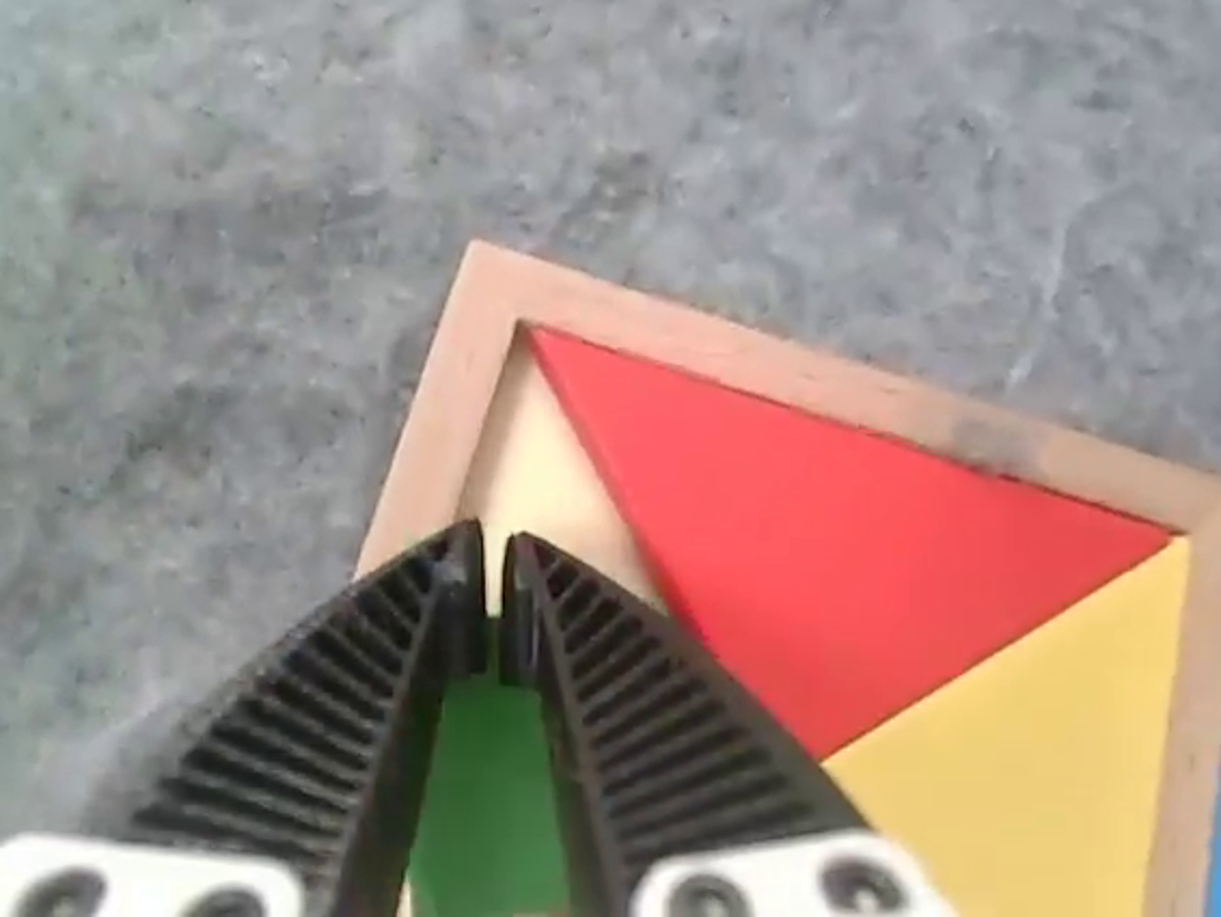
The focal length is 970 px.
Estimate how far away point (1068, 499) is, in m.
0.141
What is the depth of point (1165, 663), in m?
0.135
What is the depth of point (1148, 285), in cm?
15.9
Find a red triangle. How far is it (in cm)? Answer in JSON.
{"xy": [846, 566], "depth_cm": 13.3}
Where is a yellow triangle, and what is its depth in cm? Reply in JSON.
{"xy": [1014, 777], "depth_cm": 12.9}
